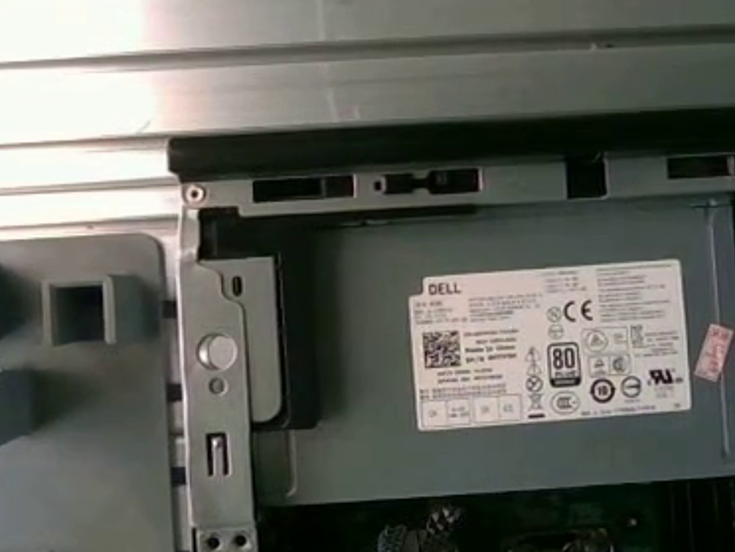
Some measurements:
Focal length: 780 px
What is the depth value of the spot at <664, 398>? Round it. about 9 inches
How far is the spot at <360, 88> from where the picture was taken? Round it. about 15 inches
Given 9 inches, is the spot at <22, 143> nearer the camera than that? Return a boolean. false
Calculate the distance from the spot at <664, 398> to the spot at <22, 143>. Round it. about 12 inches
The spot at <137, 264> is how far from the camera? Round it. about 15 inches
For this image, determine the depth of the spot at <313, 458>. Round it. about 9 inches
Find the distance between the spot at <587, 321> and the camera. Round it. about 9 inches
